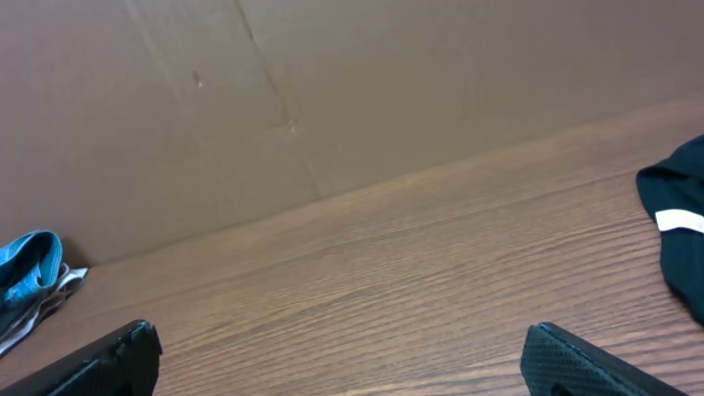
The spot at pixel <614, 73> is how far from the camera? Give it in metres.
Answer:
It's roughly 0.561 m from the lens.
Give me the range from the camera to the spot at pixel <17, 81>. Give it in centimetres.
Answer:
Approximately 56.1 cm.
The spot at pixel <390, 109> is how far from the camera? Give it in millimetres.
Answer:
Looks like 583 mm.
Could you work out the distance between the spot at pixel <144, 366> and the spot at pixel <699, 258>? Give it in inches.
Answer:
About 14.7 in, straight-line.
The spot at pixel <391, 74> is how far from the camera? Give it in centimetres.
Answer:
It's 56.1 cm away.
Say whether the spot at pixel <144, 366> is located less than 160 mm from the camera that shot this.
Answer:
yep
